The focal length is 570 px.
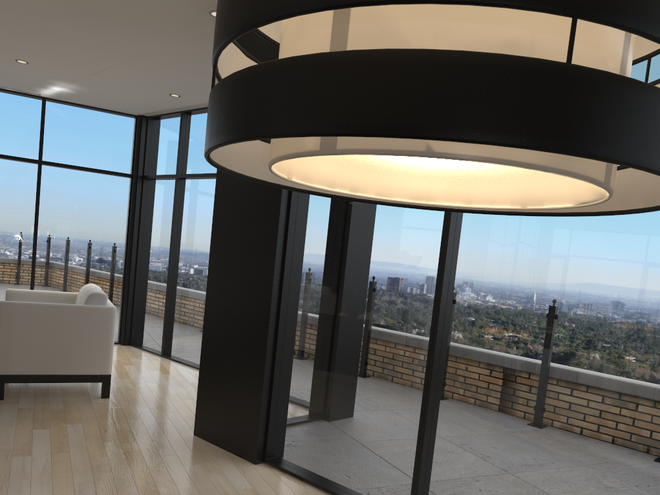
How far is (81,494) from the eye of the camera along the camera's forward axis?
2786 millimetres

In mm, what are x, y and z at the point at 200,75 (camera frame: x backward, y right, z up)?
(-5015, -1100, 1453)

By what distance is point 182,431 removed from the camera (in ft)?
12.8

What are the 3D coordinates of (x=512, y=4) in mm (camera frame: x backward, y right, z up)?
(-428, 131, 173)

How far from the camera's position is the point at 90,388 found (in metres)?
4.76

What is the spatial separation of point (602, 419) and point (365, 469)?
4.22ft

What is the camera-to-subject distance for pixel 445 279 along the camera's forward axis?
275cm

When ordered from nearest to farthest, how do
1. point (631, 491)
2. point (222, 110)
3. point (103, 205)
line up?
point (222, 110)
point (631, 491)
point (103, 205)

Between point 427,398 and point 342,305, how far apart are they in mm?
754

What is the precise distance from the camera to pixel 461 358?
269cm

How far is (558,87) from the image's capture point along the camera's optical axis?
0.43 metres

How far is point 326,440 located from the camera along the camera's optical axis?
10.5 feet

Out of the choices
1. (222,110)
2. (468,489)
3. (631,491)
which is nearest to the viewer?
(222,110)

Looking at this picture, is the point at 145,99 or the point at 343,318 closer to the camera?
the point at 343,318

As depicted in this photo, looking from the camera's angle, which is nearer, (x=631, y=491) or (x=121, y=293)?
(x=631, y=491)

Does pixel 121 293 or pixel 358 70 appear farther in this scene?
pixel 121 293

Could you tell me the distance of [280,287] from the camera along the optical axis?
3.48m

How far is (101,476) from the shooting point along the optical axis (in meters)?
3.02

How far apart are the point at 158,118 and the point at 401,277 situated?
483 centimetres

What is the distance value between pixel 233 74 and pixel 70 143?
22.4ft

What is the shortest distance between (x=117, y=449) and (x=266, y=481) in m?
0.99

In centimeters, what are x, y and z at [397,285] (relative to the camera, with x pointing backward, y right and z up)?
(-297, 35, -20)

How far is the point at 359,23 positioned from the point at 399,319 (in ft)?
8.22
